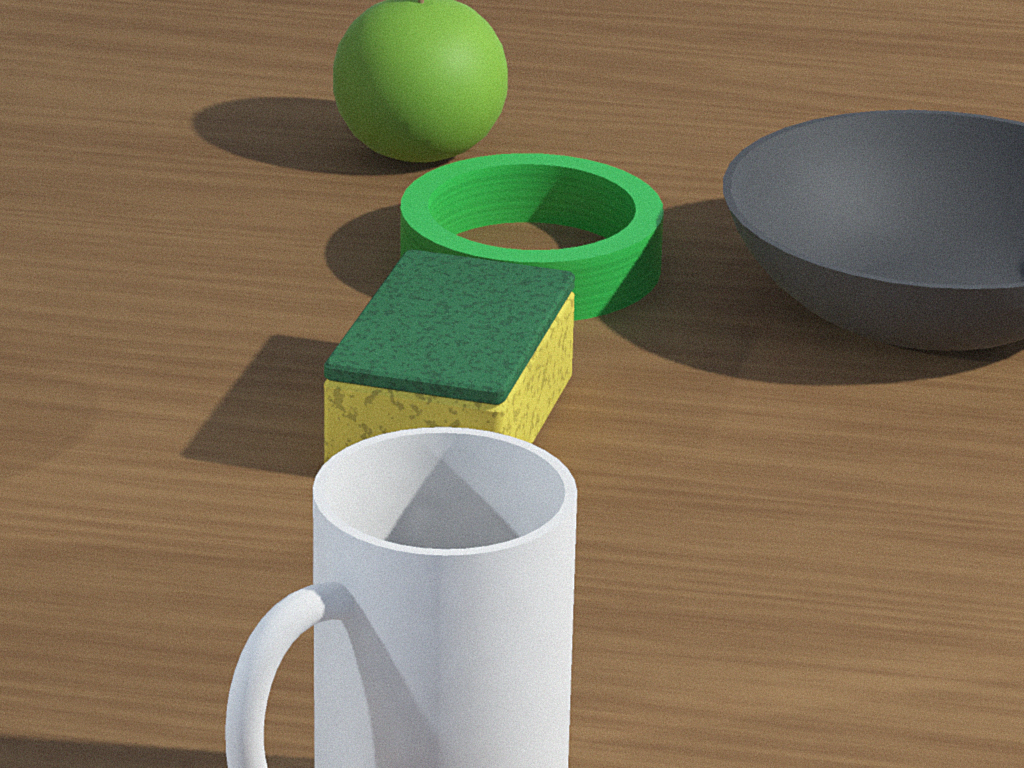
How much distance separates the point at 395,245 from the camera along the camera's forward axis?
4.363ft

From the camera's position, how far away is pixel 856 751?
103.1 cm

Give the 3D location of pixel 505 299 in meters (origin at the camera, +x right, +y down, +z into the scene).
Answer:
(-0.002, -0.028, 1.198)

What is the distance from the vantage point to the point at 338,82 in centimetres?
137.9

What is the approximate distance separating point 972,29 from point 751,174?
0.27 m

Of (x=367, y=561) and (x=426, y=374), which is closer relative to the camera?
(x=367, y=561)

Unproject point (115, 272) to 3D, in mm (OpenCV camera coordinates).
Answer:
(-145, -41, 1304)

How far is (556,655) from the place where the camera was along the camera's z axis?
3.087ft

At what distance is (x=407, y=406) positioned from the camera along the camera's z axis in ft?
3.78

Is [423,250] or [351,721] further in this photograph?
[423,250]

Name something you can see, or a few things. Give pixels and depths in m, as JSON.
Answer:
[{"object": "bowl", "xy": [892, 223], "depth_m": 1.331}]

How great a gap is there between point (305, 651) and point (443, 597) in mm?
169

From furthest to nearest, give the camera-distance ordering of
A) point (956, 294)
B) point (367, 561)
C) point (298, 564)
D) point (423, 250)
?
1. point (423, 250)
2. point (956, 294)
3. point (298, 564)
4. point (367, 561)

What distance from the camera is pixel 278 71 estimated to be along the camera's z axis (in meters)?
1.48

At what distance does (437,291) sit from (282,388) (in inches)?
2.63

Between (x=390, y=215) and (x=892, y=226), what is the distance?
0.19 m

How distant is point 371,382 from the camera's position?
1.15 metres

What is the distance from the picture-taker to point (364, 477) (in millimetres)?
962
